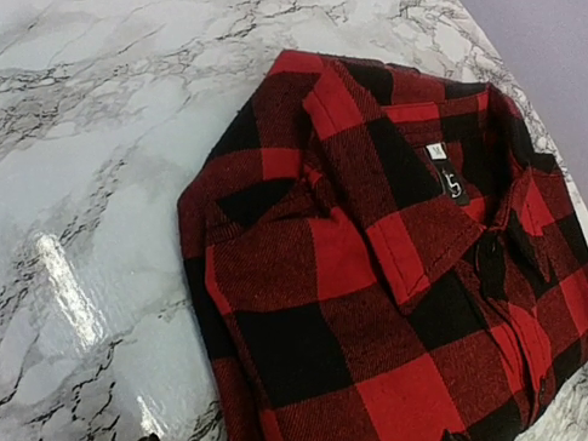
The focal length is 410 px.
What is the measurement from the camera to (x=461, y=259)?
0.601 ft

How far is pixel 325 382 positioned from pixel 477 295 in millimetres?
94

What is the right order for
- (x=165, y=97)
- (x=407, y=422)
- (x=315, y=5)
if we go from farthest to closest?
(x=315, y=5) → (x=165, y=97) → (x=407, y=422)

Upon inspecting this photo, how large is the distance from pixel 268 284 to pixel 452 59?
10.37 inches

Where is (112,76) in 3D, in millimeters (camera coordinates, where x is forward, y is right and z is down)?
(177, -87, -70)

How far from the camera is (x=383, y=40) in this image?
0.897 feet

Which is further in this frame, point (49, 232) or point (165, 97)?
point (165, 97)

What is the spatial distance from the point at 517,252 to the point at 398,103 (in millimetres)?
104

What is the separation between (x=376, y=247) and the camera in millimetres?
163

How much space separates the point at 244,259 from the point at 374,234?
0.054 metres

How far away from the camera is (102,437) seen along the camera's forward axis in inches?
5.04

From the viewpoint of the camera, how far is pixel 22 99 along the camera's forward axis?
15.4 cm

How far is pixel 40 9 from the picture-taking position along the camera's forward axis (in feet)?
0.560

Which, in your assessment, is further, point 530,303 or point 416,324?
point 530,303

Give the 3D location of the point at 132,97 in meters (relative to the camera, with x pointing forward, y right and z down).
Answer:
(0.178, -0.076, -0.059)

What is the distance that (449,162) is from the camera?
208 millimetres

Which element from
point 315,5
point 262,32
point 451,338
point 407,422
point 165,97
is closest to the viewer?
point 407,422

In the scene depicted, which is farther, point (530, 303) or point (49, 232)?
point (530, 303)

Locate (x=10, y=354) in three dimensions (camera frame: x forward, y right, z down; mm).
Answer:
(123, -108, 49)

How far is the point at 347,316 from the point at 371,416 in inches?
1.63

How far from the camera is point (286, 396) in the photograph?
0.428ft

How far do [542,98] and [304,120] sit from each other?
1.092 ft

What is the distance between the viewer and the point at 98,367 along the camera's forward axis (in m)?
0.137
